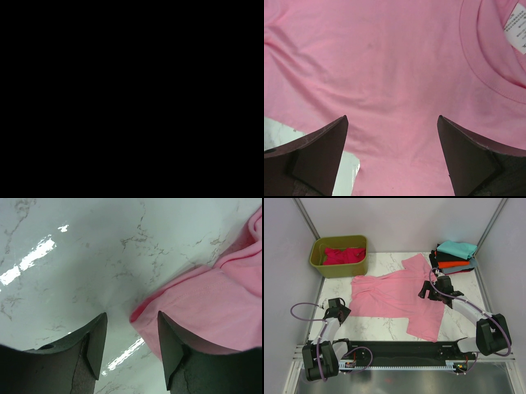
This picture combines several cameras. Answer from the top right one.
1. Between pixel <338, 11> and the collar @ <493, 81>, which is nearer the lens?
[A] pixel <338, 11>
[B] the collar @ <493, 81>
B
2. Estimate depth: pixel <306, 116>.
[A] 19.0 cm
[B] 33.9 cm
B
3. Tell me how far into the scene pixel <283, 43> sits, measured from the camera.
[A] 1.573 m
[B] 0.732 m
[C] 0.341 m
C
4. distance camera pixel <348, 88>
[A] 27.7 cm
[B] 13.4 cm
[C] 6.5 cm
A
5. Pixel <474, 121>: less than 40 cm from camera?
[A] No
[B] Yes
B
